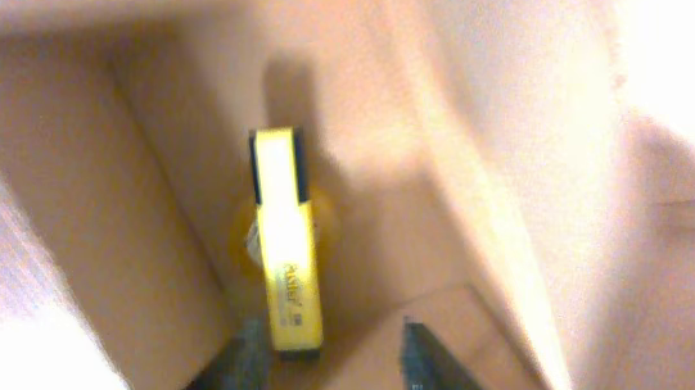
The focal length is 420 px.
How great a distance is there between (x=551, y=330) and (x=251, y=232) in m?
0.145

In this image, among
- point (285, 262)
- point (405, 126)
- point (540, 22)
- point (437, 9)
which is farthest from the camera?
point (405, 126)

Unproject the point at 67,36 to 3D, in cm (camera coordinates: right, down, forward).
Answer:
(-10.9, -6.2, 15.7)

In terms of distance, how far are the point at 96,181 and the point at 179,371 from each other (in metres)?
0.083

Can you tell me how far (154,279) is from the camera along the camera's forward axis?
0.175m

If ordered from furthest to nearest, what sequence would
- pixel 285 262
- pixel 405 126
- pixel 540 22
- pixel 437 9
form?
1. pixel 405 126
2. pixel 285 262
3. pixel 540 22
4. pixel 437 9

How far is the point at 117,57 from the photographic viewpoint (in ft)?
0.657

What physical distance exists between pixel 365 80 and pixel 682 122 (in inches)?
5.99

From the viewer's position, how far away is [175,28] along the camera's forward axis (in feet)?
0.650

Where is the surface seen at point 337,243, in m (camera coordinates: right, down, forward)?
(-0.006, 0.026, 0.230)

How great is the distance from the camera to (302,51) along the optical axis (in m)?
0.205

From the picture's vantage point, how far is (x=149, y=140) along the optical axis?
0.691 feet

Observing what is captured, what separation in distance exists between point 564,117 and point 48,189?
182 millimetres

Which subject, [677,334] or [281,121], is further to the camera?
[281,121]

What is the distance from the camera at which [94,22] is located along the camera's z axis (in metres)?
0.155

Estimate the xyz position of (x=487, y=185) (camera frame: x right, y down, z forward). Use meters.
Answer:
(0.042, -0.003, 0.127)

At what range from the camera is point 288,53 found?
8.05 inches

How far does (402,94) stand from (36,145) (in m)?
0.157

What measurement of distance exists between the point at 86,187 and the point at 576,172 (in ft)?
0.601

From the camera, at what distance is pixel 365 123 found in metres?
0.215

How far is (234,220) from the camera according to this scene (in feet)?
0.733

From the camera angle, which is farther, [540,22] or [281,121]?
[281,121]

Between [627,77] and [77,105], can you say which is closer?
[77,105]
